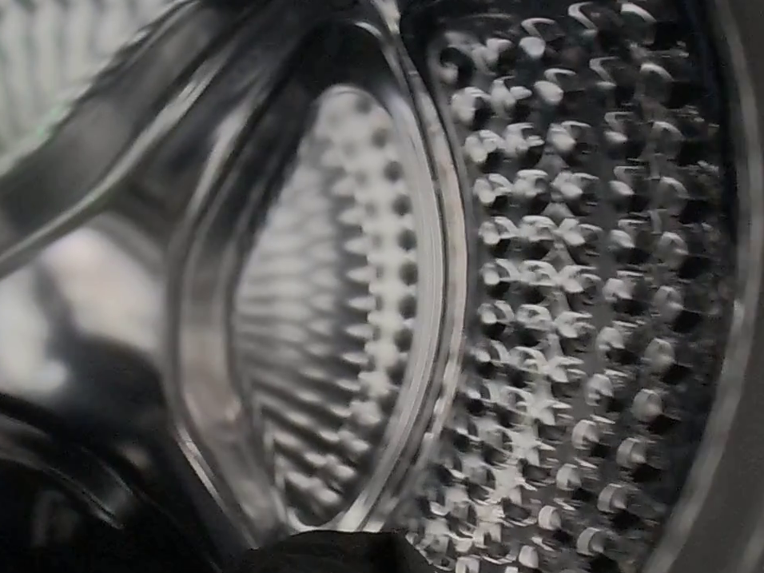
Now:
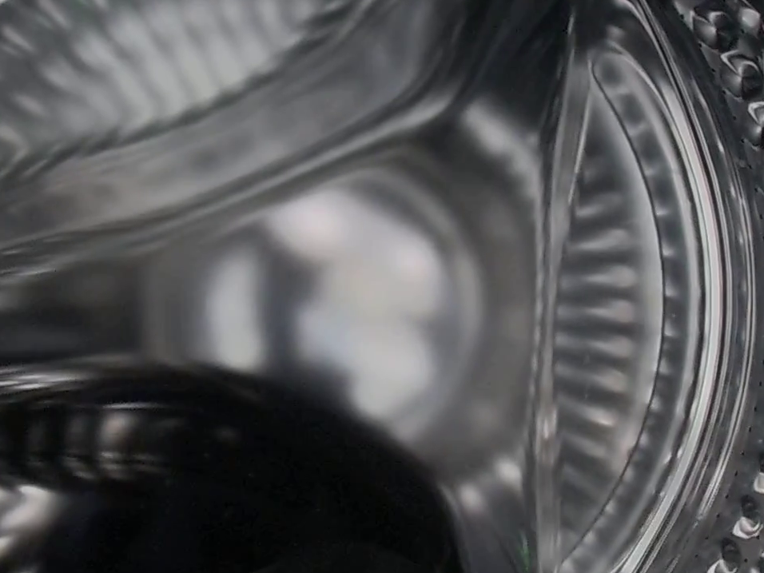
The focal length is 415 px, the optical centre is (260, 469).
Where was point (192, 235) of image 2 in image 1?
out of view
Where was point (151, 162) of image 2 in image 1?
out of view
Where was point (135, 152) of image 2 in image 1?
out of view
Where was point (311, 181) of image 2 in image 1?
[63, 242]
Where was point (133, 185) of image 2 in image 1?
out of view
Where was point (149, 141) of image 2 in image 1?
out of view
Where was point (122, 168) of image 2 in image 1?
out of view
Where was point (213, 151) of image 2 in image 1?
out of view
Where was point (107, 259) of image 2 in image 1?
out of view
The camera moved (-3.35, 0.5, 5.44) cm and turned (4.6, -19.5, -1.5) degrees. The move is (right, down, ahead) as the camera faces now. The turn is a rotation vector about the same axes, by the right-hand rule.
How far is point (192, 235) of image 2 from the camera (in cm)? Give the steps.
Same point in image 1: out of view, so can't triangulate
Depth: about 10.1 cm
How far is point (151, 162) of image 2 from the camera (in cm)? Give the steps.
Same point in image 1: out of view, so can't triangulate
Depth: about 9.3 cm
